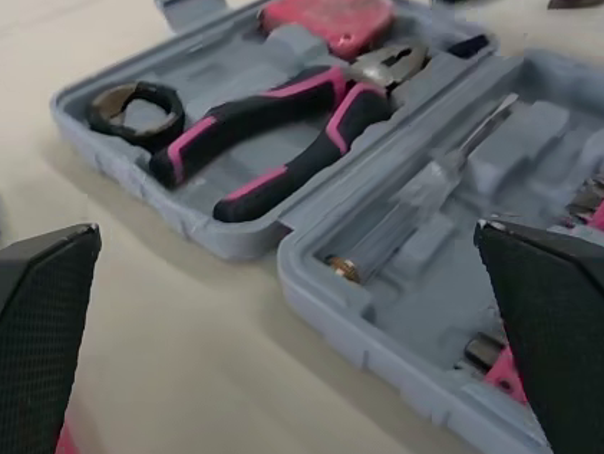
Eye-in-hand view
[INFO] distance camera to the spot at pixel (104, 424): 15cm
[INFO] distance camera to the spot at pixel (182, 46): 27cm
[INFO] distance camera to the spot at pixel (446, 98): 25cm
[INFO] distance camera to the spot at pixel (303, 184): 21cm
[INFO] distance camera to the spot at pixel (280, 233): 20cm
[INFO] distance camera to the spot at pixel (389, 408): 16cm
